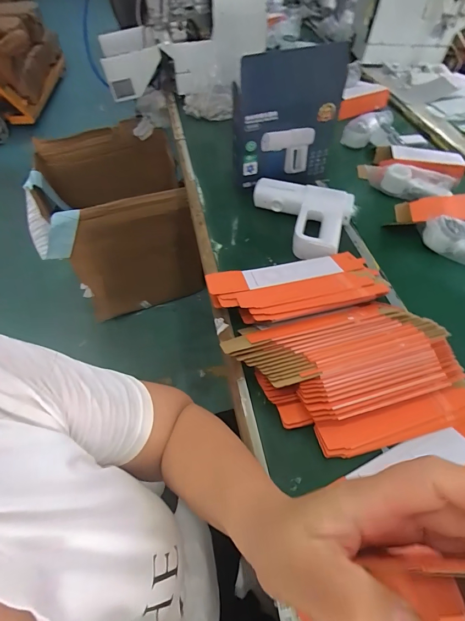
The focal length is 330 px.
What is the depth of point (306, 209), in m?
0.702
